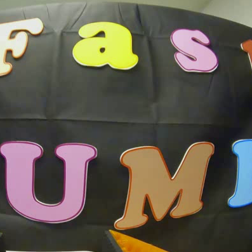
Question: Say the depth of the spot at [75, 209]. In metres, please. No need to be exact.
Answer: 0.53 metres

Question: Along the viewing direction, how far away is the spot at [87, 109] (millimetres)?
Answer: 596 millimetres

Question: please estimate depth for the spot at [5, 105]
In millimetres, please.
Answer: 566 millimetres

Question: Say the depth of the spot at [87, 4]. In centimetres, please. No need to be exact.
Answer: 72 centimetres

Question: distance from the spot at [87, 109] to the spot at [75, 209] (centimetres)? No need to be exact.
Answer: 34 centimetres

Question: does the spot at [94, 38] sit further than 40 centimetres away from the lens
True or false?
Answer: true

